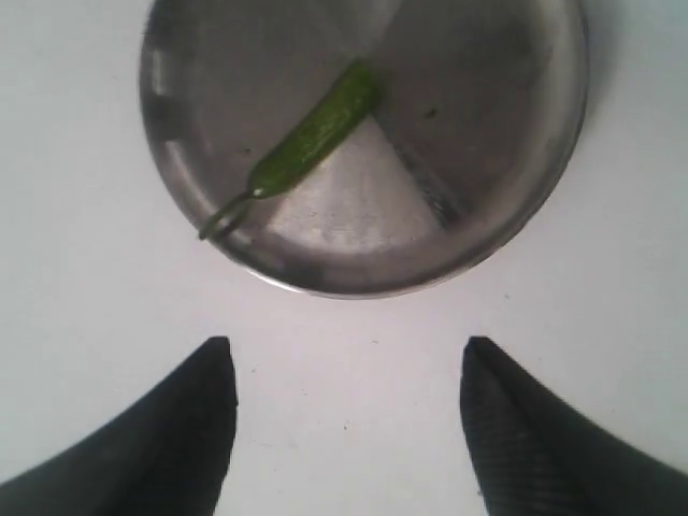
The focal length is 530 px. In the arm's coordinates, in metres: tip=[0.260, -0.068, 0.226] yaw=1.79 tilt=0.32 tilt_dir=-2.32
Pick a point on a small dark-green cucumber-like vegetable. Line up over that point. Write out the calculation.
Small dark-green cucumber-like vegetable: pixel (355, 96)
Going straight down, the gripper lands at: (406, 253)
Gap right in the image ≈ -0.030 m
Gap up in the image ≈ 0.092 m
Image right, in the arm's axes = (cos(yaw), sin(yaw)) = (cos(1.79), sin(1.79)) = (-0.217, 0.976)
Image up, in the arm's axes = (-sin(yaw), cos(yaw)) = (-0.976, -0.217)
Move = gap right × image right + gap up × image up = -0.030 × (-0.217, 0.976) + 0.092 × (-0.976, -0.217) = (-0.083, -0.049) m
New position = tip + move = (0.260, -0.068) + (-0.083, -0.049) = (0.177, -0.117) m
Distance to move = √((-0.083)² + (-0.049)²) = 0.096 m
Lined up before the move (within 0.02 m)? 0.096 ≥ 0.02, so no
